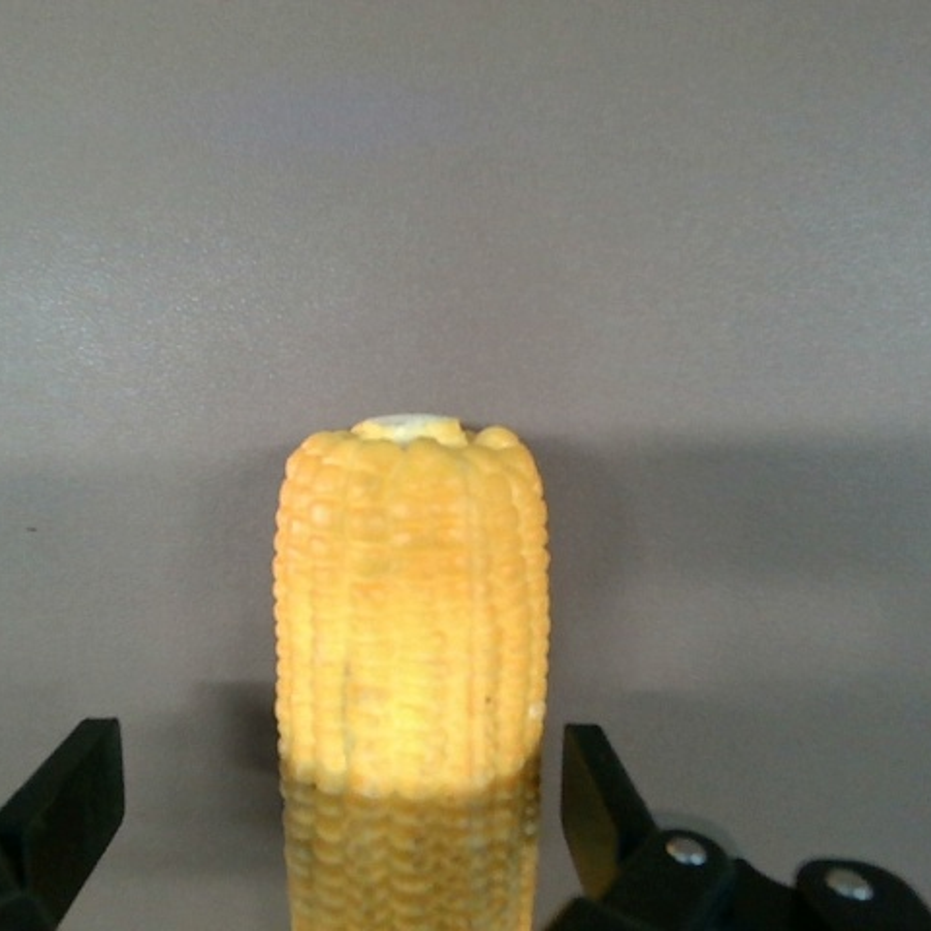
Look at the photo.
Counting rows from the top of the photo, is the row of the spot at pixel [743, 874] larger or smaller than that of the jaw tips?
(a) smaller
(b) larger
b
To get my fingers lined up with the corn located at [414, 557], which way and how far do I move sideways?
0.013 meters to the right.
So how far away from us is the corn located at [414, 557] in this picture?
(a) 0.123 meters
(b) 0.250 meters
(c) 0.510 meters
a
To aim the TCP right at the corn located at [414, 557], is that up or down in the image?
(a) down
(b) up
b
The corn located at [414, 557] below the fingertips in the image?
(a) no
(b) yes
a
